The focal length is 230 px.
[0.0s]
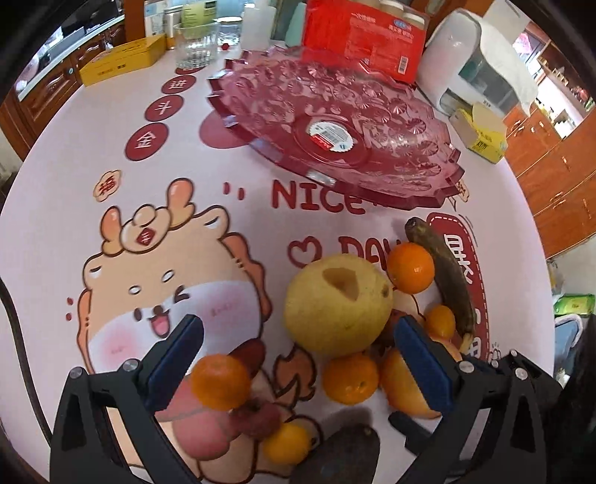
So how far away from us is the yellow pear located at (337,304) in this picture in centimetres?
12.3cm.
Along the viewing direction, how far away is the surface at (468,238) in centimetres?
25.0cm.
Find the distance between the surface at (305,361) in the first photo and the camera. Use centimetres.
16.0cm.
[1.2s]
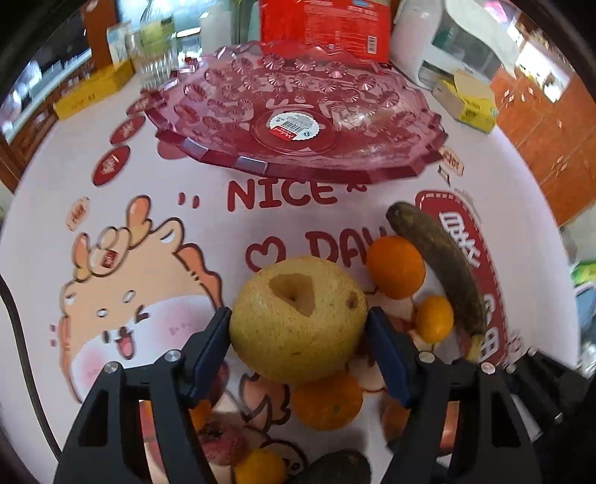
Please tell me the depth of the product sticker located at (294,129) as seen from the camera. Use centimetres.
21.9cm.
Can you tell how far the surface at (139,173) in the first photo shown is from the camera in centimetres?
18.2cm.
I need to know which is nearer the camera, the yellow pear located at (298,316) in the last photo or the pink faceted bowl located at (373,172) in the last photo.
The yellow pear.
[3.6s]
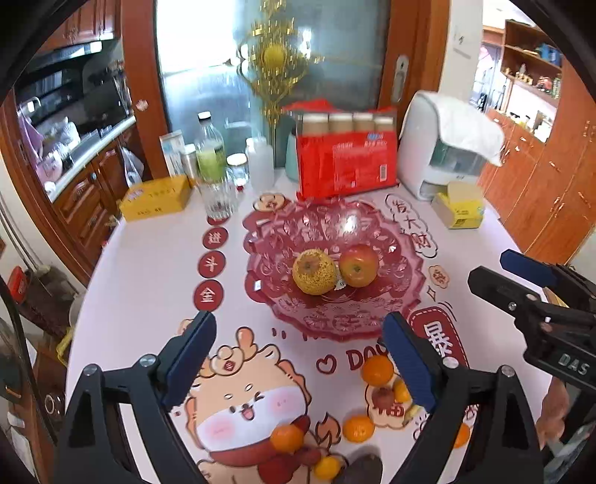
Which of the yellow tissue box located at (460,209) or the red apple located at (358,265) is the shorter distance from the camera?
The red apple.
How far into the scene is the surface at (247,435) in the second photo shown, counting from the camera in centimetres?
11.4cm.
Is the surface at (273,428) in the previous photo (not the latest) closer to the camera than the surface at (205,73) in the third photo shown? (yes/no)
Yes.
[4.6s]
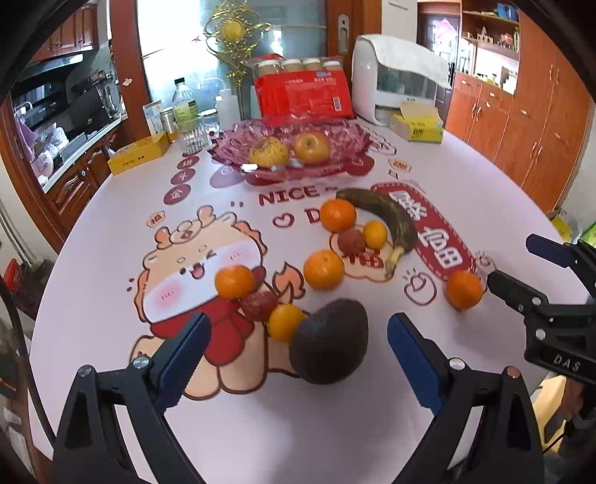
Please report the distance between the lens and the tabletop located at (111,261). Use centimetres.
26.8cm.
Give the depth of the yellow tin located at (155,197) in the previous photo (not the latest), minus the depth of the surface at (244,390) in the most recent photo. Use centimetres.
29.9cm.
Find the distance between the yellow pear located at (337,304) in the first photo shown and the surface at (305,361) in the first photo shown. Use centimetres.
6.7cm.
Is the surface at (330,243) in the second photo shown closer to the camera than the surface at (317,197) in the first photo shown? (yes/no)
Yes.
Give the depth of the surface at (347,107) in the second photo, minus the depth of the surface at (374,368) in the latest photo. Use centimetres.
6.2cm.
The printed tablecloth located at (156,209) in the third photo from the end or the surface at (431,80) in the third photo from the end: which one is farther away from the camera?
The surface at (431,80) in the third photo from the end.
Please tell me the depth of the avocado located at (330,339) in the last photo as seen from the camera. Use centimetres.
14.6cm.
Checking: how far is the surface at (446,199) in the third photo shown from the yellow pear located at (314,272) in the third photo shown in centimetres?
43.0cm.
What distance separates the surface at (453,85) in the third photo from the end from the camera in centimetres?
29.1cm.
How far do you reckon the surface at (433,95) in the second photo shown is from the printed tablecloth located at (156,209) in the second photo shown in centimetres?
54.9cm.
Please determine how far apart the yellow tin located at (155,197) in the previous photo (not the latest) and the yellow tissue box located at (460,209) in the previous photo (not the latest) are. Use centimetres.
75.5cm.
